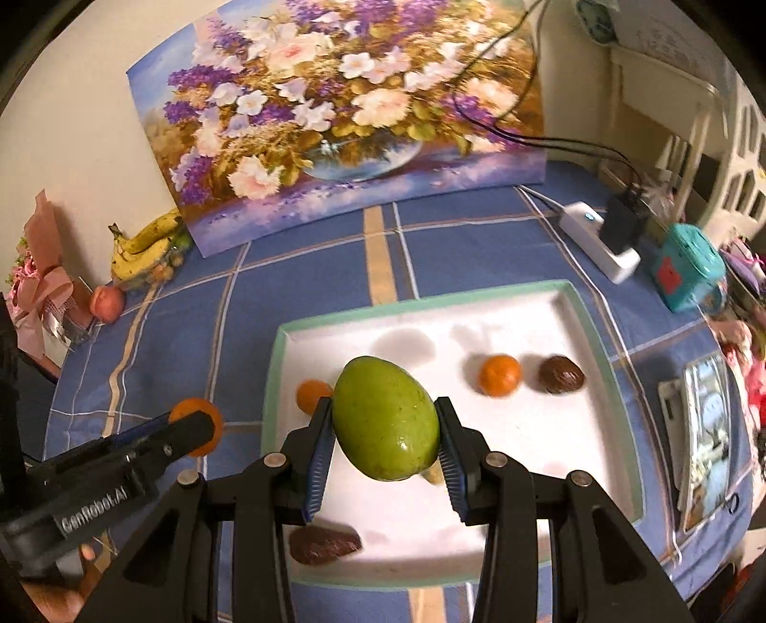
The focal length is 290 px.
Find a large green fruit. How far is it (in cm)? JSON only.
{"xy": [384, 416], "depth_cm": 9.4}
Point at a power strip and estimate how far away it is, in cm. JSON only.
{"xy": [580, 221], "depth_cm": 28.6}
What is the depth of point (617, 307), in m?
0.242
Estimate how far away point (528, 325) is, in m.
0.256
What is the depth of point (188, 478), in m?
0.062
